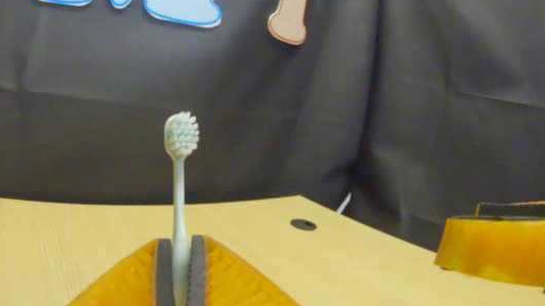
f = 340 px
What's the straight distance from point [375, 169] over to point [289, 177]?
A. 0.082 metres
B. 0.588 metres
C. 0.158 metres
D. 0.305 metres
D

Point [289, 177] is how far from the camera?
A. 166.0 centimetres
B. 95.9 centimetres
B

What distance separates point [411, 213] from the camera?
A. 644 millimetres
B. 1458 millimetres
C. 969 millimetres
C

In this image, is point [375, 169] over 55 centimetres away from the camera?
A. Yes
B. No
A

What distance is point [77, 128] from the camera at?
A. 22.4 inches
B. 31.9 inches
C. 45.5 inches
A

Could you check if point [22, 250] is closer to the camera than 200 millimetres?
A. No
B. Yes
A

